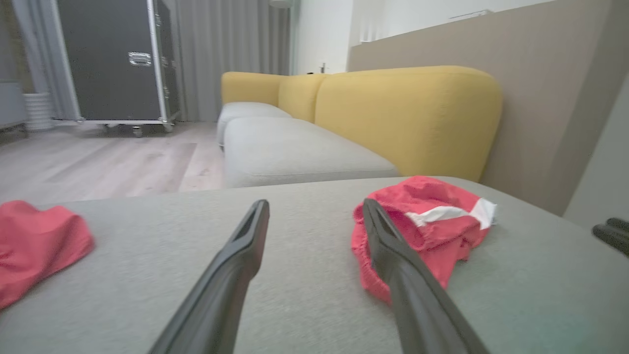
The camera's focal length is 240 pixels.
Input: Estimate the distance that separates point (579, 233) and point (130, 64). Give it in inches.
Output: approximately 113.7 in
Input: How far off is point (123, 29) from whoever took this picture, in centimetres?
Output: approximately 192.1 cm
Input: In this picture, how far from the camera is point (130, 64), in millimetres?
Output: approximately 2029 mm
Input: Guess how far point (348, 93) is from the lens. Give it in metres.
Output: approximately 1.279 m
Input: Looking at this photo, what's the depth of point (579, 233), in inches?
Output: approximately 16.0 in
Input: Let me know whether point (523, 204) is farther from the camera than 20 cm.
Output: yes
